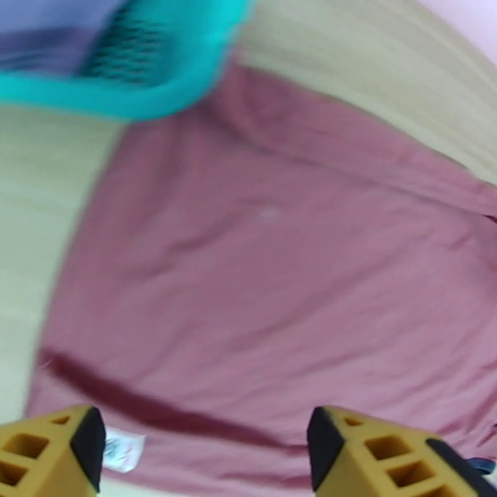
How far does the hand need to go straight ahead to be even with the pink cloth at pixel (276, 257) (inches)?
Close to 6.3 inches.
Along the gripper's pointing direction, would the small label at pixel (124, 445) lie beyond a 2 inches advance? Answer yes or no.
Yes
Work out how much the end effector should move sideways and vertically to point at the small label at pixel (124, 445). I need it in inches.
Roughly 2.6 inches to the left and 6.6 inches down.
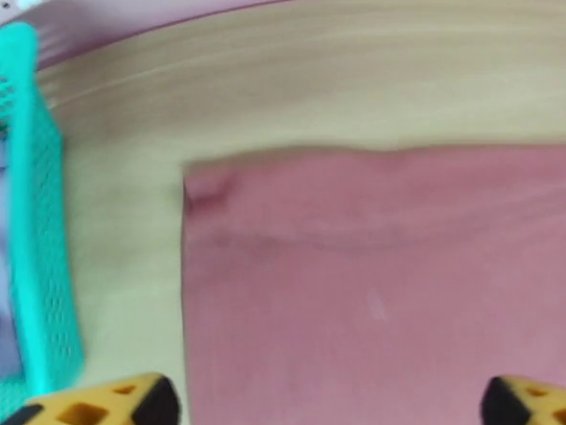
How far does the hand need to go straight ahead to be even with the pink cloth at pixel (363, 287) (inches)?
Close to 6.0 inches.
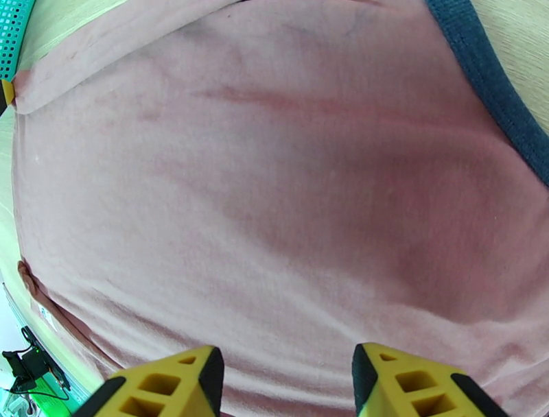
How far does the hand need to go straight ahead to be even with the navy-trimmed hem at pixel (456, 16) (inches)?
Close to 1.7 inches.
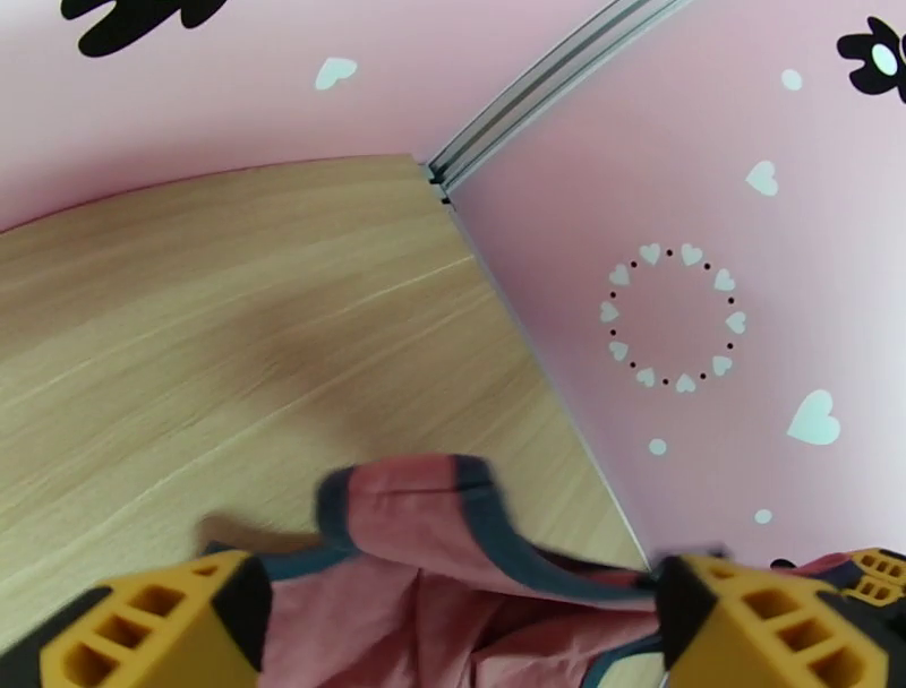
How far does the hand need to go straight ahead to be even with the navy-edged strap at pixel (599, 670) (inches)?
Close to 3.1 inches.
